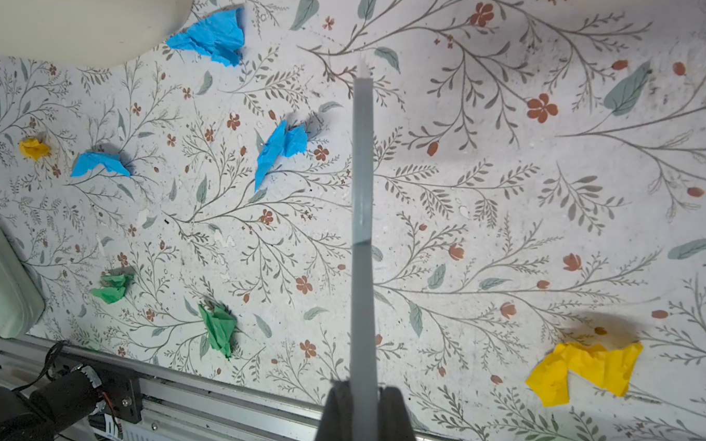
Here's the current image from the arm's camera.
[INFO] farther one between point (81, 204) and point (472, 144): point (81, 204)
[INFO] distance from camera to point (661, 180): 0.214 m
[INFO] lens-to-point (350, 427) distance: 0.079 m
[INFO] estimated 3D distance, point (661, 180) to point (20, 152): 0.766 m
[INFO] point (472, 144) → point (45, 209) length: 0.608 m
